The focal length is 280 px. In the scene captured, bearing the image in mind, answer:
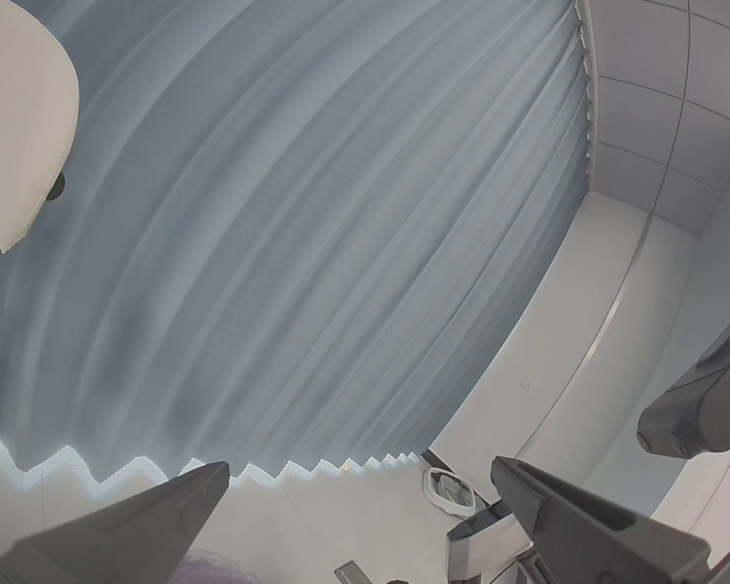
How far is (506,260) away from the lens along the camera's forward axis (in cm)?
130.9

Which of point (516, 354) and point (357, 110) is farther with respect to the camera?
point (516, 354)

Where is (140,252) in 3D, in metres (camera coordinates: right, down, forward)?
(-0.414, -0.085, 0.428)

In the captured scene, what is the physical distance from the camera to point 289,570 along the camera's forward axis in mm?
548

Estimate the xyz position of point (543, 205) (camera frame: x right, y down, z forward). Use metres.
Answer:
(0.987, -0.502, 1.383)

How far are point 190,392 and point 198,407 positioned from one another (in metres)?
0.047

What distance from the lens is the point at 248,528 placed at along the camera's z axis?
0.618m

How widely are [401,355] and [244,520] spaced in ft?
2.642

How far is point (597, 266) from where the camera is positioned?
1812 mm

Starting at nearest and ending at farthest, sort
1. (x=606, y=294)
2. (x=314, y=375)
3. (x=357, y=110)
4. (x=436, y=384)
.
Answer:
(x=357, y=110) < (x=314, y=375) < (x=436, y=384) < (x=606, y=294)

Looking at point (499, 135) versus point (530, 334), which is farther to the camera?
point (530, 334)

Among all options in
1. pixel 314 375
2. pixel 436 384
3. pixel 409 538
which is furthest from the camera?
pixel 436 384

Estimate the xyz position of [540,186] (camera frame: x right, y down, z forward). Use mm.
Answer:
(892, -558, 1264)

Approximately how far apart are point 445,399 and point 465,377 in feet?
0.648

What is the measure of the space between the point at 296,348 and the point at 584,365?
2.006 meters

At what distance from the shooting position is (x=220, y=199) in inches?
17.80

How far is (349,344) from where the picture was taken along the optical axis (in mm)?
861

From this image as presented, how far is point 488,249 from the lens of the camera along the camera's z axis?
1153 mm

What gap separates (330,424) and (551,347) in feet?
5.660

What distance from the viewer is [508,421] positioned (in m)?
1.759

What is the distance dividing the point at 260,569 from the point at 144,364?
25.23 inches

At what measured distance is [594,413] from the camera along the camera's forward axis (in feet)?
4.834

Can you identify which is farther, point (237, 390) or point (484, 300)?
point (484, 300)
